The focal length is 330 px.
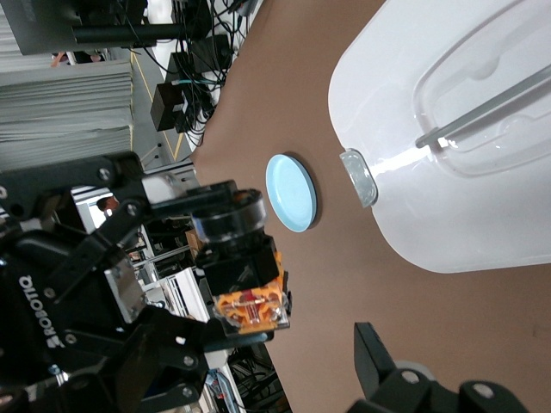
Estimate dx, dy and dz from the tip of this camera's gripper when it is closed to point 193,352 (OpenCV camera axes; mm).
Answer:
(-34, 18, 14)

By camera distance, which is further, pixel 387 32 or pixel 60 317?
pixel 387 32

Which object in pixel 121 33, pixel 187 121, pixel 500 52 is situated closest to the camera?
pixel 500 52

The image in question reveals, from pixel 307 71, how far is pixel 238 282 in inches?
21.50

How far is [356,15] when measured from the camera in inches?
19.17

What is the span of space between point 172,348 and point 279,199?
2.192 feet

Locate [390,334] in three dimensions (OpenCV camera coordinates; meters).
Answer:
(0.217, 0.243, 0.636)

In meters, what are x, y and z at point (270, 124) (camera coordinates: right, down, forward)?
(-0.016, -0.195, 0.778)

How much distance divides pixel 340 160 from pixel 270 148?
245 mm

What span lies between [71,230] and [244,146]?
0.783 metres

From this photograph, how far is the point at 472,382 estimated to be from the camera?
9.8cm

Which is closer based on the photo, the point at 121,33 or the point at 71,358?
the point at 71,358

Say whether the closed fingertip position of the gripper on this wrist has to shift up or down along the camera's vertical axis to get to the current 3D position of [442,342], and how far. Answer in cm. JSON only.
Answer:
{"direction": "down", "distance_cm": 15.6}

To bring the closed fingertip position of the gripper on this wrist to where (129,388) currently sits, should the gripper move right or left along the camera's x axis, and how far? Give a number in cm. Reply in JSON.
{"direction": "left", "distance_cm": 4.3}

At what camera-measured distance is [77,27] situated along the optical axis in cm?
81.9

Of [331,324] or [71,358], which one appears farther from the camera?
[331,324]

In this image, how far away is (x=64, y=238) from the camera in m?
0.165

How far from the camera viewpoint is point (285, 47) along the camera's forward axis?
2.126 ft

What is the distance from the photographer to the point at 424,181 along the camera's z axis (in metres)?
0.298

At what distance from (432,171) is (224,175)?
90.2cm

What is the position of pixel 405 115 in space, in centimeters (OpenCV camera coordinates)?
(11.4, -8.2, 29.4)

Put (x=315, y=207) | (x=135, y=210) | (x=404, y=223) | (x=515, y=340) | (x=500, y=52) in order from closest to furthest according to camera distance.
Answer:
(x=135, y=210) → (x=500, y=52) → (x=404, y=223) → (x=515, y=340) → (x=315, y=207)

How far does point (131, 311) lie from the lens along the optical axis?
0.556ft

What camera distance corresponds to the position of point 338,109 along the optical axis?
35.6 centimetres

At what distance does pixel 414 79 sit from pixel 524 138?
97 mm

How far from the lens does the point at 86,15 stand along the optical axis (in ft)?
2.758

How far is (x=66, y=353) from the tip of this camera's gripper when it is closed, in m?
0.098
